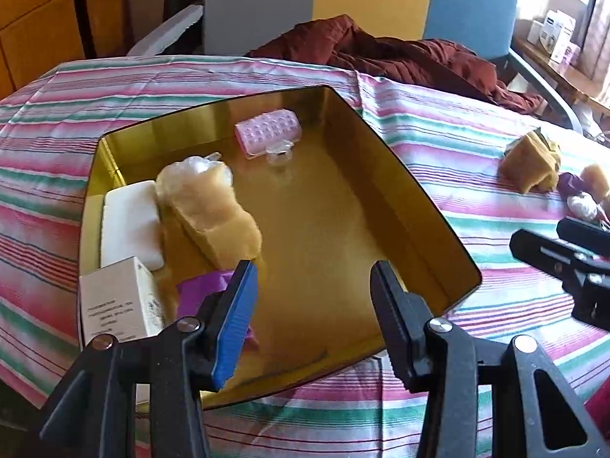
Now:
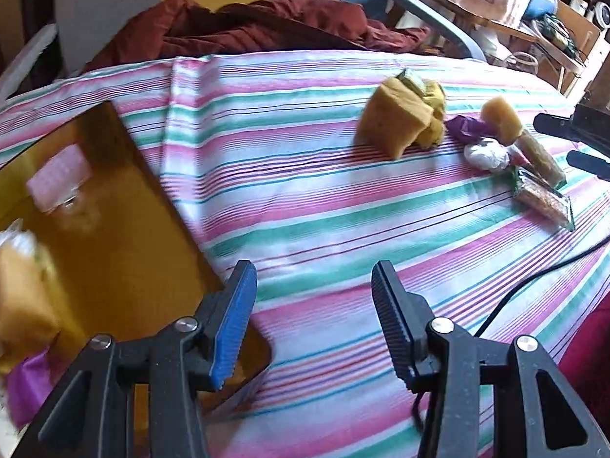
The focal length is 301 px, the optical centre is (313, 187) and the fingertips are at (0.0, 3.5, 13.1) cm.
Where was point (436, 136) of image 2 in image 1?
[552, 183]
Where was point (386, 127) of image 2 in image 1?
[523, 167]
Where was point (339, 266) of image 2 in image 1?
[492, 253]
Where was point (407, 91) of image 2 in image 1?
[542, 144]
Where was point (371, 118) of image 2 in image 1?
[514, 158]
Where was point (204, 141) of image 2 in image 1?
[393, 143]
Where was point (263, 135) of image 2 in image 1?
[436, 151]
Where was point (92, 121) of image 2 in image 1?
[311, 97]
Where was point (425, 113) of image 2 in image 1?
[552, 163]
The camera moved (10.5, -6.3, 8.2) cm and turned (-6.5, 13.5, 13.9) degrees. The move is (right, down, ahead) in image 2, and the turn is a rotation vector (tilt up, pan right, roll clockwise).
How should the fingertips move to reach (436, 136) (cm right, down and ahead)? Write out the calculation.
Same point in image 1: (552, 183)
Lens distortion: too large to triangulate
Depth by eye ≈ 30.6 cm
Right of the camera ≈ 13.5 cm
Down from the camera ≈ -5.6 cm
Offset = (right, down, depth) - fingertips = (13.5, -5.6, 30.6) - (0.0, 3.5, 13.1) = (13.5, -9.1, 17.5) cm
Between the fingers? no
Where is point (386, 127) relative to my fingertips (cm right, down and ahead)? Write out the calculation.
Same point in image 1: (523, 167)
Lens distortion: too large to triangulate
Depth by eye ≈ 29.1 cm
Right of the camera ≈ 7.3 cm
Down from the camera ≈ -6.0 cm
Offset = (right, down, depth) - fingertips = (7.3, -6.0, 29.1) - (0.0, 3.5, 13.1) = (7.3, -9.5, 16.0) cm
Between the fingers? no
